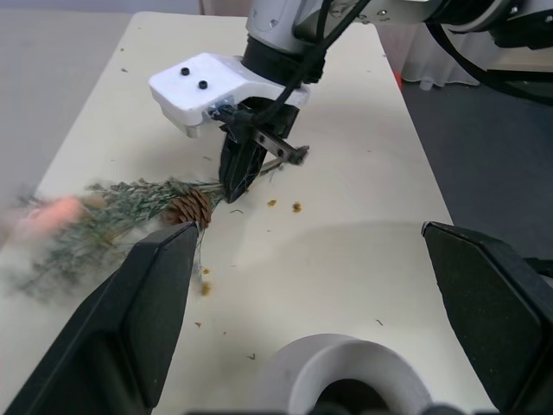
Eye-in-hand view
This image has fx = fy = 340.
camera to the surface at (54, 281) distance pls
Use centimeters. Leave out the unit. 26.1
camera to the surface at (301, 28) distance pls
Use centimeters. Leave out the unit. 22.5
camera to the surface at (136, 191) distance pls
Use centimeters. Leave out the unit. 28.3
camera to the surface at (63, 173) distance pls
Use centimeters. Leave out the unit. 33.2
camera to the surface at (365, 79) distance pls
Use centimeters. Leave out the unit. 46.0
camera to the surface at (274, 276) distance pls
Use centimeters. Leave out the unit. 27.5
